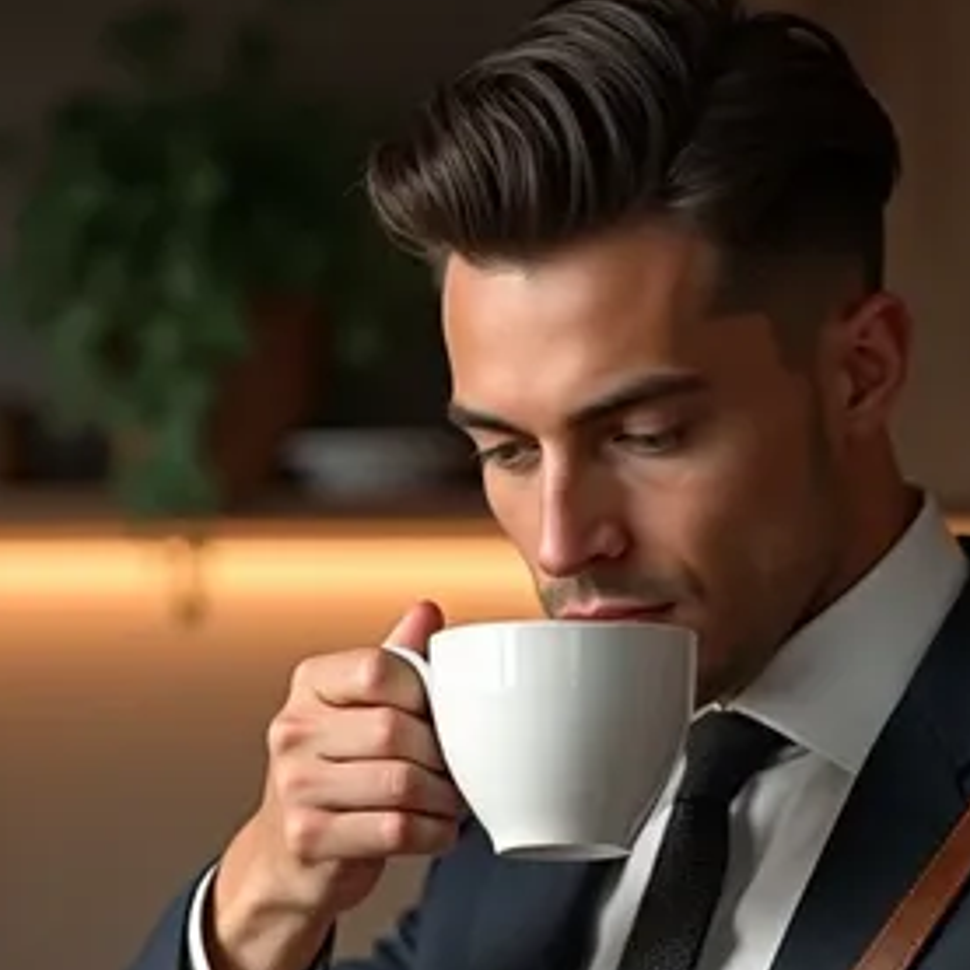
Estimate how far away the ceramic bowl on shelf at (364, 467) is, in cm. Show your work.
Endpoints: (283, 462), (466, 462)
Actual size: about 16.4 cm
Size in pixels = 466 - 283 = 183 px
Focal length: about 4060 px
Depth = focal length * actual size / size in pixels = 4060 * 16.4 / 183 = 363.8 cm
